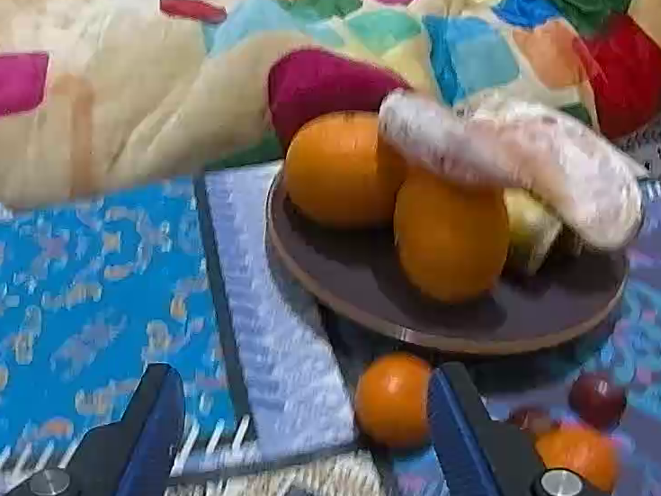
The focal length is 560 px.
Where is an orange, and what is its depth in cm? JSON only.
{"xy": [452, 234], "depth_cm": 21.8}
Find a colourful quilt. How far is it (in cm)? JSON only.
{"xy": [43, 67], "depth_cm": 48.6}
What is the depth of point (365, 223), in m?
0.267
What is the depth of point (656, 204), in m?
0.326
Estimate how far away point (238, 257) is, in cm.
28.4
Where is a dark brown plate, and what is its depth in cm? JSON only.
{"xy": [352, 275], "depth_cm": 26.4}
